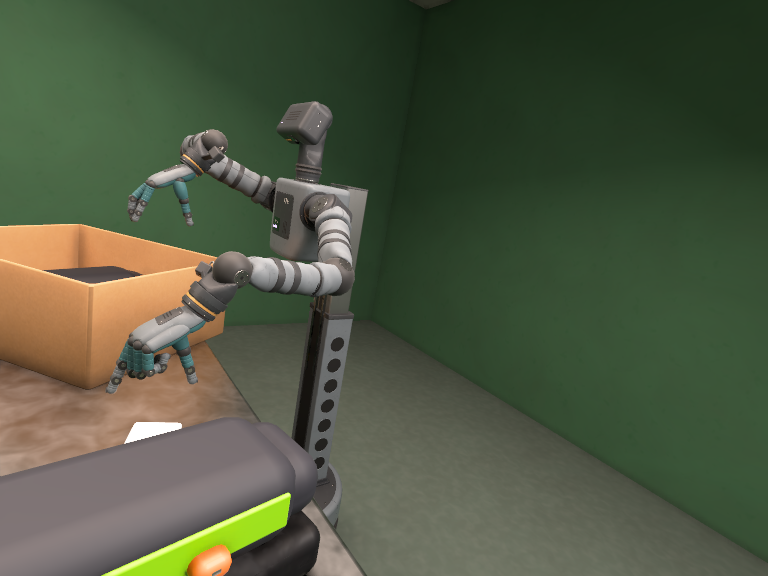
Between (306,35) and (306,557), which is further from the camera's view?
(306,35)

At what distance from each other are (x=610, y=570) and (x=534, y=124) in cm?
245.9

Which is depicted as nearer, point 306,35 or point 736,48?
point 736,48

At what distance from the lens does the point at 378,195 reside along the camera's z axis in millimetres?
3944

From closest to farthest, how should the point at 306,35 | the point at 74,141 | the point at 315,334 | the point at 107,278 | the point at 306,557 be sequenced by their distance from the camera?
the point at 306,557 < the point at 107,278 < the point at 315,334 < the point at 74,141 < the point at 306,35

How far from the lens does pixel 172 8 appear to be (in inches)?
105.50

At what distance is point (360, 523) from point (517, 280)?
186.1 centimetres

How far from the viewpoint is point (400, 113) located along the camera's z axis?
383.4 centimetres

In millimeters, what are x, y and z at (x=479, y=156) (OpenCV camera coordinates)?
(706, -973, 3209)

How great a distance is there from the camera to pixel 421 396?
286.5 cm

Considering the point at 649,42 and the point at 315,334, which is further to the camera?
the point at 649,42

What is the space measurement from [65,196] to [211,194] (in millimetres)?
853

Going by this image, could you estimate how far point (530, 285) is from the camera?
2853 mm

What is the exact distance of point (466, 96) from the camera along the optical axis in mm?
3317

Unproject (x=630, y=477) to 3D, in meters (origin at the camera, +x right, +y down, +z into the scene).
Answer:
(1.333, 1.025, 2.346)

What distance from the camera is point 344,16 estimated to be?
3307 millimetres

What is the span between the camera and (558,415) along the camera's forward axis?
2.686 m

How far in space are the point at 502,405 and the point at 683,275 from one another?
4.449 feet

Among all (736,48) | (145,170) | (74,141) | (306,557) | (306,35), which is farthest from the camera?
(306,35)

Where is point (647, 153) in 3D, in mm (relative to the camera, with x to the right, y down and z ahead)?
(1393, -711, 2293)

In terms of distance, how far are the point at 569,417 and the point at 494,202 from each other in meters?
1.508

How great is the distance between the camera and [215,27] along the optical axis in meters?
2.840

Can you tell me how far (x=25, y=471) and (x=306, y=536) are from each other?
0.307 meters
